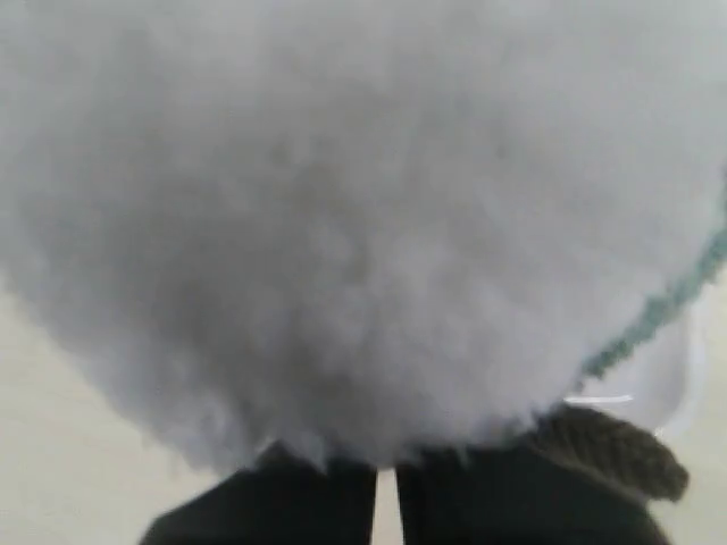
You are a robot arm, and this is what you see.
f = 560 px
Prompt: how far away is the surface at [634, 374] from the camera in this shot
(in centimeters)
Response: Roughly 22.8 centimeters.

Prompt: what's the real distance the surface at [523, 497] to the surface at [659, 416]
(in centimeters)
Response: The distance is about 20.3 centimeters.

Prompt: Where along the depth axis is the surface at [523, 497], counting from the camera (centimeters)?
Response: Somewhere near 5.9 centimeters.

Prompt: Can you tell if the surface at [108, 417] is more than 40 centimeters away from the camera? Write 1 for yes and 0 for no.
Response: 0

